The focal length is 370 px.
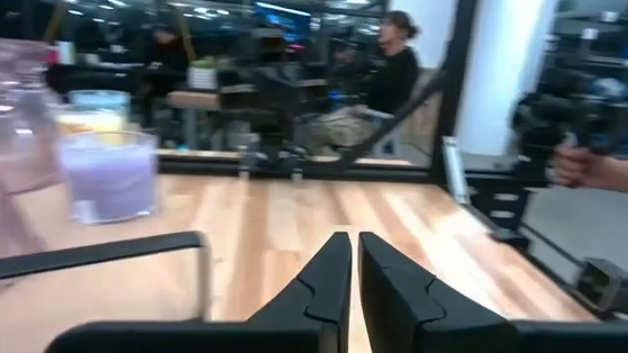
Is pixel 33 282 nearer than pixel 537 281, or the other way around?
pixel 33 282

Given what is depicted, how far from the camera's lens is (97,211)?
21.0 centimetres

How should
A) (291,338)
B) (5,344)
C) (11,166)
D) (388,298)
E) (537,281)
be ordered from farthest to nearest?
(537,281) → (11,166) → (5,344) → (388,298) → (291,338)

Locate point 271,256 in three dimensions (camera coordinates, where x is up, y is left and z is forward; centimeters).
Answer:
(-10.2, 5.4, 46.1)

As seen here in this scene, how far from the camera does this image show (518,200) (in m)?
0.855

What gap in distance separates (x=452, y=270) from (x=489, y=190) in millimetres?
447

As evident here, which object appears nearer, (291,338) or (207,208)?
(291,338)

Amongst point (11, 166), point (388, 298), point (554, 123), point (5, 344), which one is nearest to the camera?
point (388, 298)

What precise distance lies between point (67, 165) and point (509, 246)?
23.57 inches

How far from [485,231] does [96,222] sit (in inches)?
23.63

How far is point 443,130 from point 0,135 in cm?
73.9

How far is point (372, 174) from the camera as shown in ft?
2.789

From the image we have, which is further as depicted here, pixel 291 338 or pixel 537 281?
pixel 537 281

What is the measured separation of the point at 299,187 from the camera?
74.6 centimetres

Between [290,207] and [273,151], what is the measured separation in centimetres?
18.0

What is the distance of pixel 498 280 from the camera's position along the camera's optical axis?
1.509 feet

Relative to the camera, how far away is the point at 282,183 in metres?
0.761

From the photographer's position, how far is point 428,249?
21.01 inches

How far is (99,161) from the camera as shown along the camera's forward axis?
207 mm

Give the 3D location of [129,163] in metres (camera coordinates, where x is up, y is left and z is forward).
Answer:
(0.007, 0.108, 0.216)

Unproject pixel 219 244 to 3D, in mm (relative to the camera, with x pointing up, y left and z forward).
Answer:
(-90, 124, 479)

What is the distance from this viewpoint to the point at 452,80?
756 mm

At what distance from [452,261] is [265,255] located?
25.8 cm
